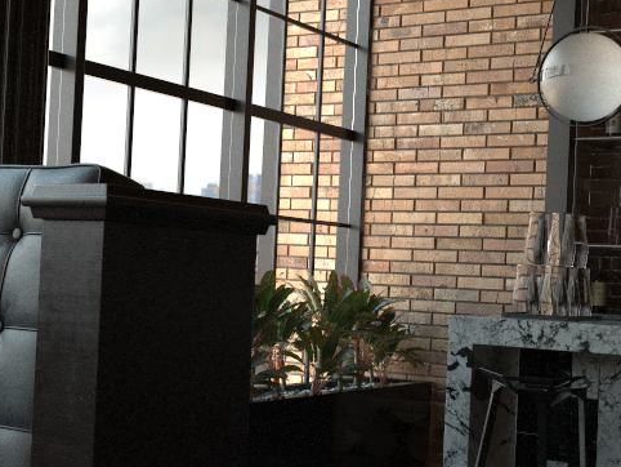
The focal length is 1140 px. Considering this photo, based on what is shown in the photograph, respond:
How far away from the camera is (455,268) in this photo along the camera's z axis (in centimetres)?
648

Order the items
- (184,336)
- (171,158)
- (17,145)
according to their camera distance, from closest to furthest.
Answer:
1. (184,336)
2. (17,145)
3. (171,158)

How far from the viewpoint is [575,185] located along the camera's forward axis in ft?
20.3

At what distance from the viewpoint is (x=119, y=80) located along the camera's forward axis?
505 centimetres

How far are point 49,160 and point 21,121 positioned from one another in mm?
1956

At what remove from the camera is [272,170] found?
6.13 m

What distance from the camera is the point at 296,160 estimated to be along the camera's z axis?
634cm

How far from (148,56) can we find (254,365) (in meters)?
1.50

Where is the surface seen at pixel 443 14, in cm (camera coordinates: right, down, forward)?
(76, -125, 662)

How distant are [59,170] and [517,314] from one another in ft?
8.99

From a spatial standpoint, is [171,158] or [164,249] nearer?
[164,249]

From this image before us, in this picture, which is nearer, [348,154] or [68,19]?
[68,19]

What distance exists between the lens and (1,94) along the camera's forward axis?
279 centimetres

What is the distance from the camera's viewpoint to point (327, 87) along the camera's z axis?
660 cm

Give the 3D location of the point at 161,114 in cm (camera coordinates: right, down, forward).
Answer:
(-70, -56, 534)

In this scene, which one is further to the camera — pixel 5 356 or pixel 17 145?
pixel 17 145

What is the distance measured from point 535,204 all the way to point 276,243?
1.42 m

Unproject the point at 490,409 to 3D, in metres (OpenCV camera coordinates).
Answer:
(0.63, 0.62, 4.05)

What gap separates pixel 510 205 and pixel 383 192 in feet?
2.62

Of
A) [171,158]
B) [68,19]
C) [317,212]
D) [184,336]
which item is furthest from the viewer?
[317,212]

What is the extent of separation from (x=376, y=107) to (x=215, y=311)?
485cm

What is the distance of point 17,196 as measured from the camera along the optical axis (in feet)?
6.90

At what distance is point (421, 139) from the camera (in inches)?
262
